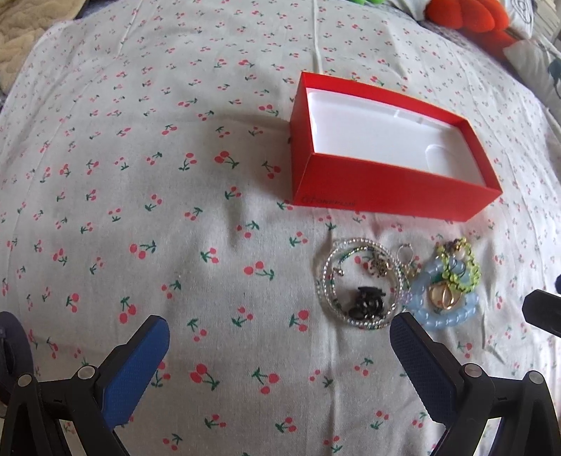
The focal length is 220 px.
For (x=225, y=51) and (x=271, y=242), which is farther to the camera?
(x=225, y=51)

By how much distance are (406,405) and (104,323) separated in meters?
0.208

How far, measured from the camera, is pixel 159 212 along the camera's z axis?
17.1cm

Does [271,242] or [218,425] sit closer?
[218,425]

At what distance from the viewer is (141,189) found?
177 mm

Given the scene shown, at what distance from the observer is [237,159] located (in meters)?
0.196

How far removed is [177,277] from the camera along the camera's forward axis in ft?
0.507

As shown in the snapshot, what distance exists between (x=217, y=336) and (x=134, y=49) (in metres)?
0.400

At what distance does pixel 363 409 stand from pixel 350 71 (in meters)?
0.342

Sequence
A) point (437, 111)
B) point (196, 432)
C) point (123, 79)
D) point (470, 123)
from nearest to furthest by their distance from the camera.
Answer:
point (196, 432) → point (437, 111) → point (123, 79) → point (470, 123)

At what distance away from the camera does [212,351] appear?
139 mm

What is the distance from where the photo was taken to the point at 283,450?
11.2 centimetres

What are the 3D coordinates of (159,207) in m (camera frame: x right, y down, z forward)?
(-0.087, -0.015, 0.173)

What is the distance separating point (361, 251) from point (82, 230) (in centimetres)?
21.4

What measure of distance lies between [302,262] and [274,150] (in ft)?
0.318

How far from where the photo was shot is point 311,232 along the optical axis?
0.182m

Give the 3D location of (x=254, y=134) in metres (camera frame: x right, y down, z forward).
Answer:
(-0.022, -0.081, 0.213)

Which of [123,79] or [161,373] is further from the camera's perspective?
[123,79]

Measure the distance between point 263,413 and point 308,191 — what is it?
5.75 inches

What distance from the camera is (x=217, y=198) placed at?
182mm

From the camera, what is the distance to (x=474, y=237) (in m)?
0.203

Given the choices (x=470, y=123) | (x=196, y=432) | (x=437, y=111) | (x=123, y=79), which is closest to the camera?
(x=196, y=432)

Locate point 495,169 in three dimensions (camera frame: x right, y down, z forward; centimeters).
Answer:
(28.9, -8.2, 25.5)
